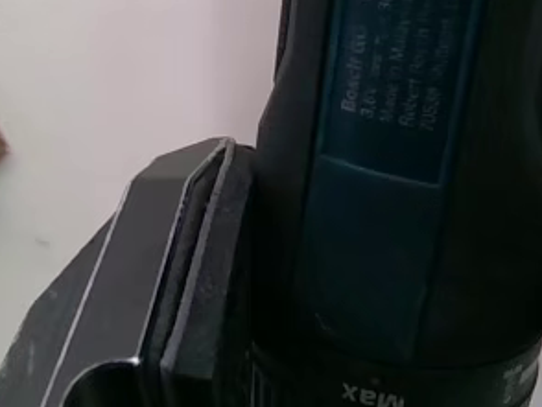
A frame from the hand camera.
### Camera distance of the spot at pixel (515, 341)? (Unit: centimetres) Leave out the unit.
8.0

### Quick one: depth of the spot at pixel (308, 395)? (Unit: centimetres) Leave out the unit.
8.3

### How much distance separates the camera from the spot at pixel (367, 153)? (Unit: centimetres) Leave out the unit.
6.8

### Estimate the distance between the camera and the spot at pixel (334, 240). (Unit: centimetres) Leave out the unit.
7.4

